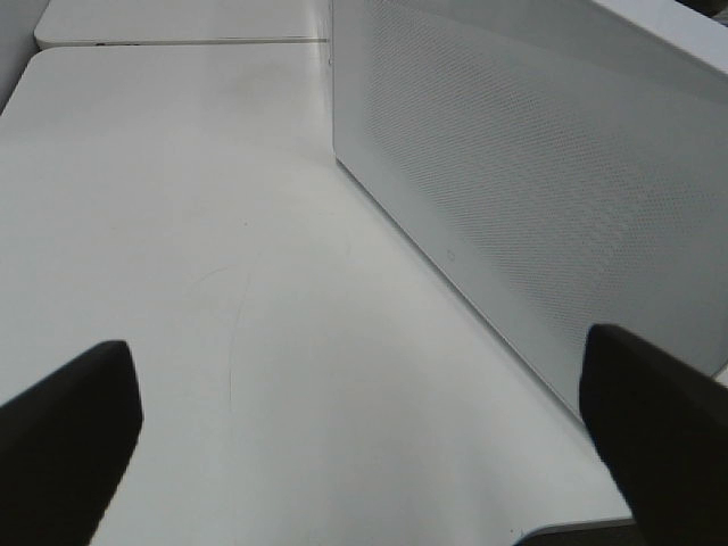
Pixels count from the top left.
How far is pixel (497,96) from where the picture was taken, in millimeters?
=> ~327 mm
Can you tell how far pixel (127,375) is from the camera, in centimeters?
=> ~11.8 cm
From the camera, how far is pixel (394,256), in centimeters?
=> ~48.2 cm
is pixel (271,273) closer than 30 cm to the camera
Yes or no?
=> no
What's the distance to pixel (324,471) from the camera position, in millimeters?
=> ~361 mm
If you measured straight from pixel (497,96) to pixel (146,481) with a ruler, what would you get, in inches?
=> ~12.5 in
